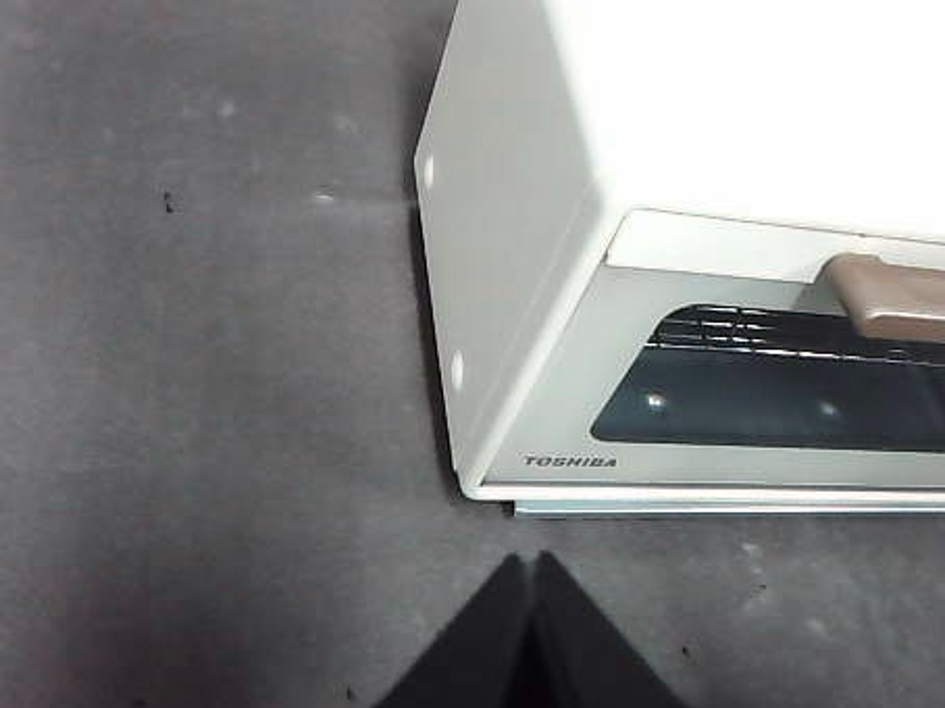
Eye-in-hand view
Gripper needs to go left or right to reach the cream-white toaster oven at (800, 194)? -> Right.
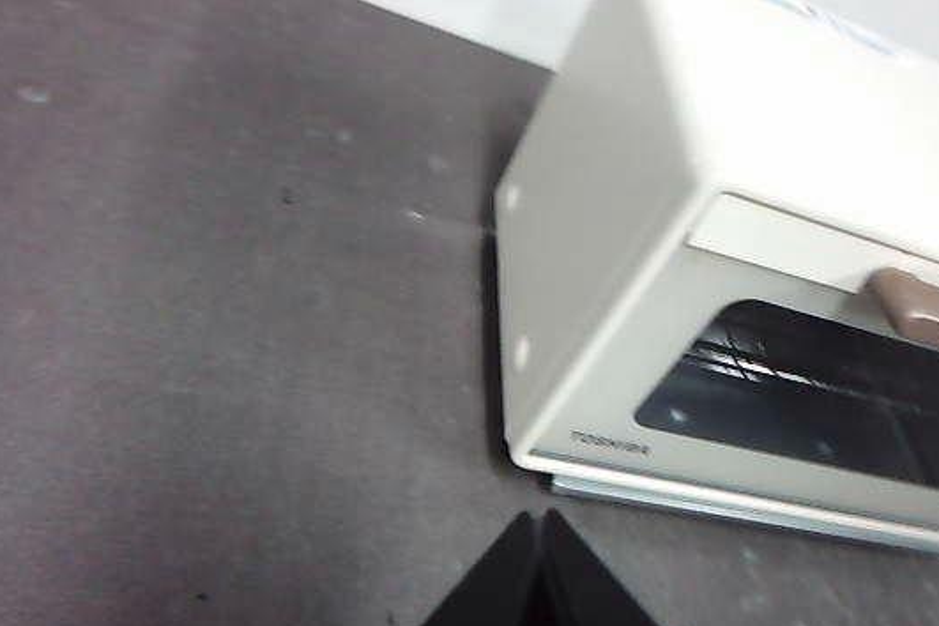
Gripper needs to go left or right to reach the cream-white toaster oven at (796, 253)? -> Right.
